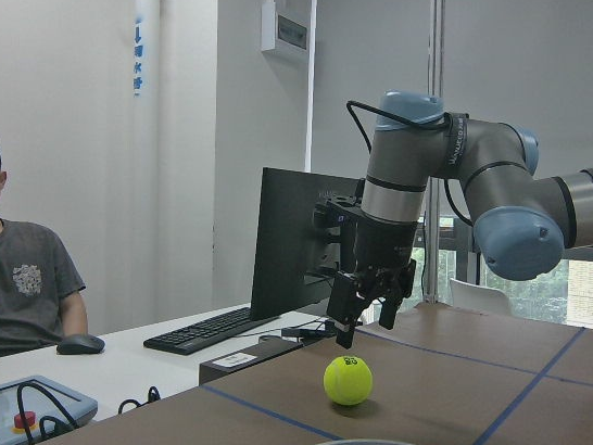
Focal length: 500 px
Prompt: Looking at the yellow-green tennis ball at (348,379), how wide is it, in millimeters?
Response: about 66 millimeters

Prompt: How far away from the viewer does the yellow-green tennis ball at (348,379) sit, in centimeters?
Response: about 68.4 centimeters

